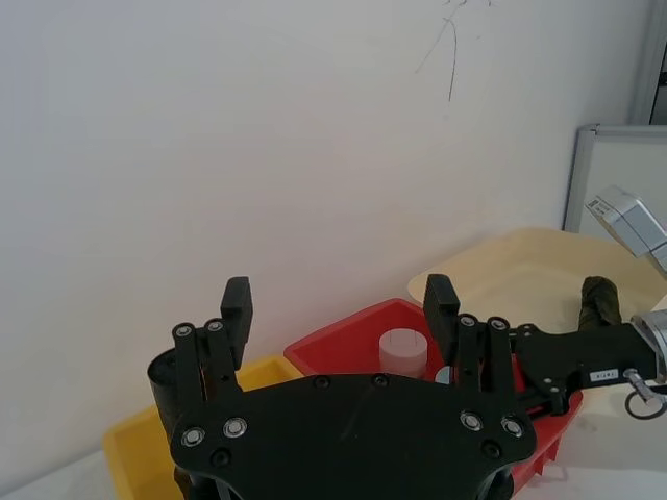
Input: How far does the camera sit from the spot at (316, 47)? [cm]
Output: 47.0 cm
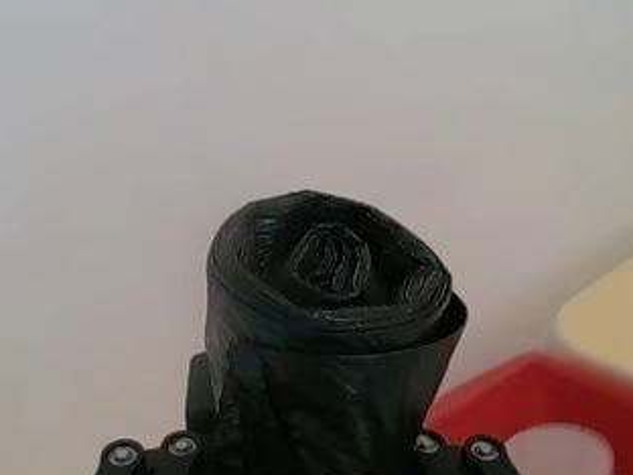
Input: How far does the camera sit from the spot at (205, 457)? [cm]
Output: 15.0 cm
